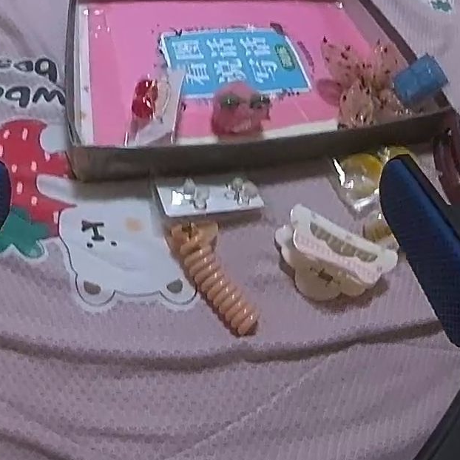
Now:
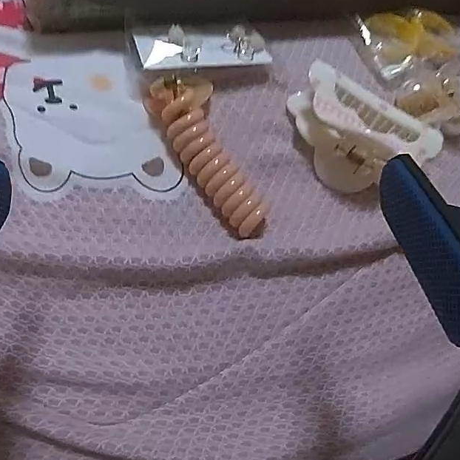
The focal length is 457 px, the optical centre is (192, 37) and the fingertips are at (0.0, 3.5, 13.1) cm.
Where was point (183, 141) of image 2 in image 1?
[197, 268]
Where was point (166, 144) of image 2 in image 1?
[184, 270]
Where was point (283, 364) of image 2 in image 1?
[271, 422]
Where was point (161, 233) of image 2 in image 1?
[181, 333]
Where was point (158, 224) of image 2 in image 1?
[179, 327]
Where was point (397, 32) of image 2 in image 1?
[367, 170]
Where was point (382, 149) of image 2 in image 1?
[345, 271]
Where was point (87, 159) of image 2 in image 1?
[126, 281]
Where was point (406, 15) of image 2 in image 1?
[376, 154]
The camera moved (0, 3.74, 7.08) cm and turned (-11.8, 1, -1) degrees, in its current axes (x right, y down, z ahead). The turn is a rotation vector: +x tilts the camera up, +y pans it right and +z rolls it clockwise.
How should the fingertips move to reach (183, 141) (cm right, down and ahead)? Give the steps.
In image 1: (197, 268)
Lens distortion: too large to triangulate
Depth by eye ≈ 18.7 cm
Right of the camera = (x - centre x) · depth / focal length = (183 - 192) · 18.7 / 457 = -0.4 cm
Down from the camera = (y - centre y) · depth / focal length = (141 - 37) · 18.7 / 457 = 4.3 cm
Offset = (right, down, depth) - fingertips = (-0.4, 4.3, 18.7) - (0.0, 3.5, 13.1) = (-0.4, 0.8, 5.6) cm
If I closed now, would that point be between the fingertips? no
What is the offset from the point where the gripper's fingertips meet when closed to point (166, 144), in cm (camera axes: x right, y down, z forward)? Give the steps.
In image 1: (184, 270)
Lens distortion: too large to triangulate
Depth by eye ≈ 19.4 cm
Right of the camera = (x - centre x) · depth / focal length = (166 - 192) · 19.4 / 457 = -1.1 cm
Down from the camera = (y - centre y) · depth / focal length = (144 - 37) · 19.4 / 457 = 4.5 cm
Offset = (right, down, depth) - fingertips = (-1.1, 4.5, 19.4) - (0.0, 3.5, 13.1) = (-1.1, 1.0, 6.3) cm
If I closed now, would that point be between the fingertips? no
